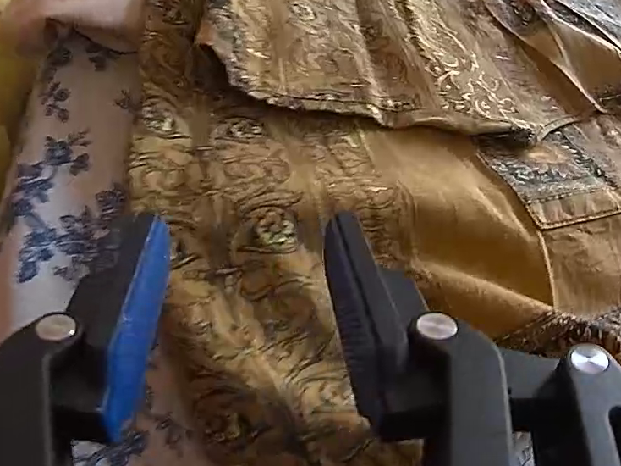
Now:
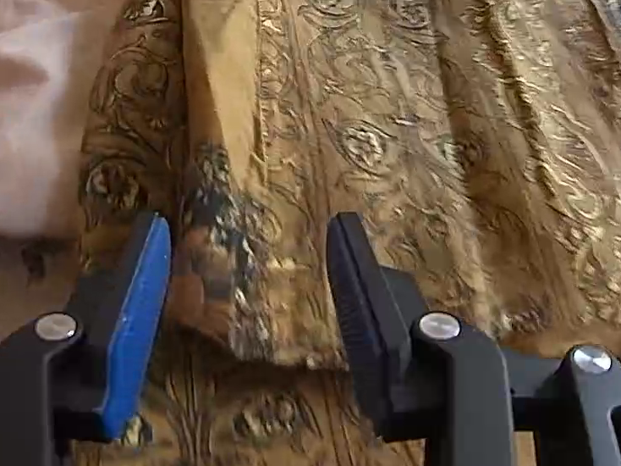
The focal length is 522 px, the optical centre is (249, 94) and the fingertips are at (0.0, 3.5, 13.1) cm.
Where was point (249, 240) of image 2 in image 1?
[238, 33]
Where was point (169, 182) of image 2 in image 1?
[193, 8]
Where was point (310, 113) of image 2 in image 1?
out of view
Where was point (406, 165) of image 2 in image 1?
[328, 26]
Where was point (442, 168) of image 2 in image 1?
[351, 32]
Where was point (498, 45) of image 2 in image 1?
out of view
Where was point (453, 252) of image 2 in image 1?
[356, 66]
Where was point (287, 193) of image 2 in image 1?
[258, 21]
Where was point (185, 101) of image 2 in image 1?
out of view
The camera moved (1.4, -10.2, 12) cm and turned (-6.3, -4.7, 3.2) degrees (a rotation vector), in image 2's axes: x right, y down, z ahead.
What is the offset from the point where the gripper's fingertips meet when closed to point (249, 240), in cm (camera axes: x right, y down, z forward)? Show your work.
In image 1: (238, 33)
Lens distortion: small
With the camera's turn undone = (238, 33) rotated by (6.3, 4.7, -3.2) degrees = (276, -27)
Parallax in y = -27 - 240 = -267 px
Pixels from centre = -27 - 94 = -121 px
Depth = (focal length * move down - pixels from centre * move ahead) / parallax = (522 * (-10.2) - (-121) * 12) / (-267) = (-5324.4 - (-1452)) / (-267) = -3872.4 / (-267) = 14.5 cm
Right of the camera = (x - centre x) * depth / focal length = (249 - 249) * 14.5 / 522 = 0.0 cm
Down from the camera = (y - centre y) * depth / focal length = (240 - 94) * 14.5 / 522 = 4.1 cm
Offset = (right, down, depth) - fingertips = (0.0, 4.1, 14.5) - (0.0, 3.5, 13.1) = (0.0, 0.6, 1.4) cm
Between the fingers? maybe
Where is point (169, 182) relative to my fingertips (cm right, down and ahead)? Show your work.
In image 1: (193, 8)
Lens distortion: small
With the camera's turn undone = (193, 8) rotated by (6.3, 4.7, -3.2) degrees = (229, -49)
Parallax in y = -49 - 182 = -231 px
Pixels from centre = -49 - 94 = -143 px
Depth = (focal length * move down - pixels from centre * move ahead) / parallax = (522 * (-10.2) - (-143) * 12) / (-231) = (-5324.4 - (-1716)) / (-231) = -3608.4 / (-231) = 15.6 cm
Right of the camera = (x - centre x) * depth / focal length = (169 - 249) * 15.6 / 522 = -2.4 cm
Down from the camera = (y - centre y) * depth / focal length = (182 - 94) * 15.6 / 522 = 2.6 cm
Offset = (right, down, depth) - fingertips = (-2.4, 2.6, 15.6) - (0.0, 3.5, 13.1) = (-2.4, -0.9, 2.5) cm
Between the fingers? no
